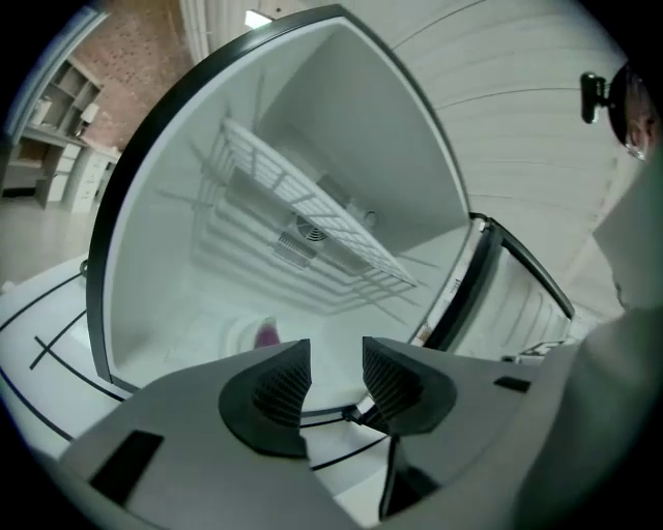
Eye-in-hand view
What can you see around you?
I can see an open white compartment with a dark rim, a white wire rack, a small purple object, my gripper's two dark fingers, and some shelves and drawers in the background.
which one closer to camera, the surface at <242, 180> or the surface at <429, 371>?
the surface at <429, 371>
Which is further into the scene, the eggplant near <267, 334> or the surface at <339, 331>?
the surface at <339, 331>
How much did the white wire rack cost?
I can't tell what the rack cost just from looking at it.
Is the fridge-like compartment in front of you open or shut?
It's open, so I can see right inside it.
